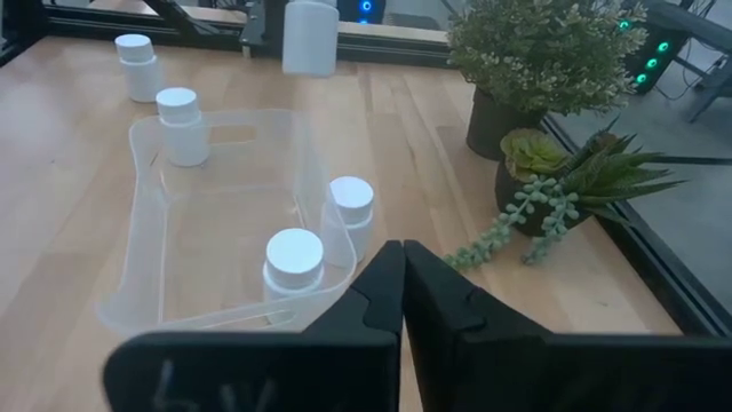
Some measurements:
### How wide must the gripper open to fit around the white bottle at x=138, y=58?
Side to side, the width of the white bottle at x=138, y=58 is about 3.8cm.

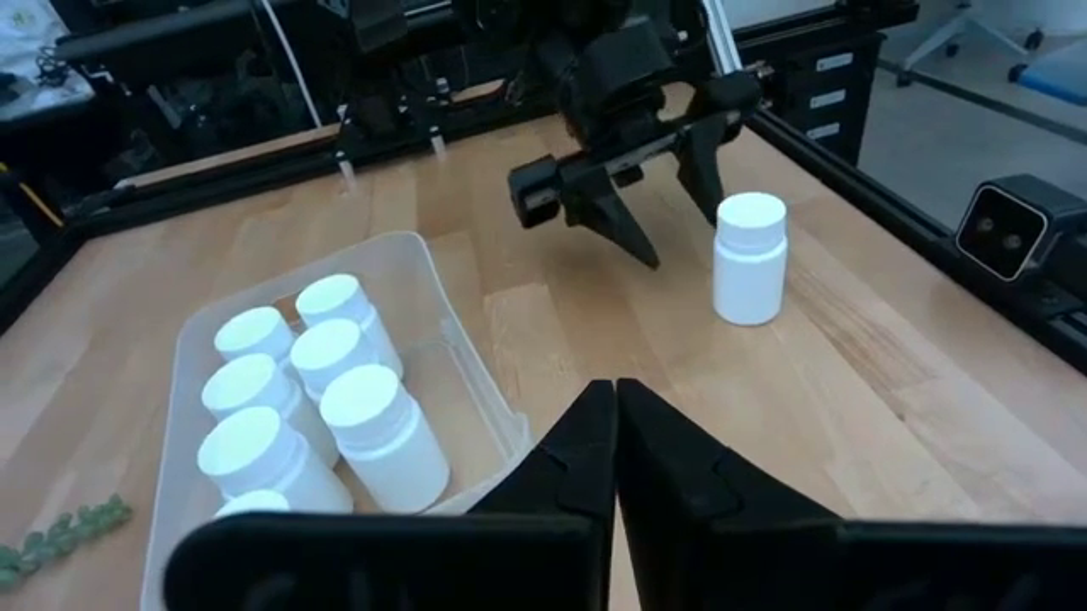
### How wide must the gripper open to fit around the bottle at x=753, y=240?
Side to side, the width of the bottle at x=753, y=240 is about 3.8cm.

